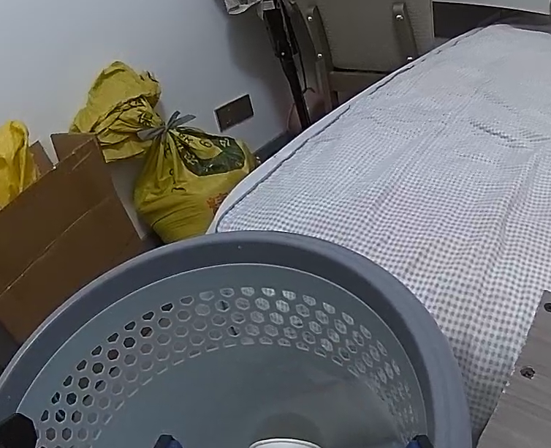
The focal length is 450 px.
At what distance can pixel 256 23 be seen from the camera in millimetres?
1568

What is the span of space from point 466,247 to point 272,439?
255mm

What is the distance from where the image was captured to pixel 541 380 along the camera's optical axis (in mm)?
183

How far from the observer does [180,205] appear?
125.4 centimetres

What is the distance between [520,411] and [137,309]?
24.2cm

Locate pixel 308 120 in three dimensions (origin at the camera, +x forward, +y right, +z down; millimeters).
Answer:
(1613, 116, -382)

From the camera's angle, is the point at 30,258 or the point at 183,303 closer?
the point at 183,303

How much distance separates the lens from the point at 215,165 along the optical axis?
1.26 m

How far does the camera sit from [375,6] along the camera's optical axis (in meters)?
1.08

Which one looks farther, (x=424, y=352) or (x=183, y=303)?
(x=183, y=303)

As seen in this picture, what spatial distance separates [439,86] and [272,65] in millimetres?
1033

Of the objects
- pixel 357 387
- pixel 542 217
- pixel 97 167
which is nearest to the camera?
pixel 357 387

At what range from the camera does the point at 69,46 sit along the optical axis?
111.5 cm

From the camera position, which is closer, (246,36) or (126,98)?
(126,98)

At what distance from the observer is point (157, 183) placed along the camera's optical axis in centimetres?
129.0

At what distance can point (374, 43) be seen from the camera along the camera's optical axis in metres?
1.16

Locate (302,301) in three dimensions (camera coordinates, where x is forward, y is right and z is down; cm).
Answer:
(27.1, 1.7, 4.7)

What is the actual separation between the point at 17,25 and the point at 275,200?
3.189 ft

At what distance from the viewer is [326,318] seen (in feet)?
0.87

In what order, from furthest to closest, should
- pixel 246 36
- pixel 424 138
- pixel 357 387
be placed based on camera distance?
1. pixel 246 36
2. pixel 424 138
3. pixel 357 387

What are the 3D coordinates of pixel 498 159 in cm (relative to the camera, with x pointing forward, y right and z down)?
(52.3, 27.7, -9.5)

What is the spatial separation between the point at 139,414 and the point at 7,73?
108.2cm

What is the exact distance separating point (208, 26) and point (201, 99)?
0.871ft
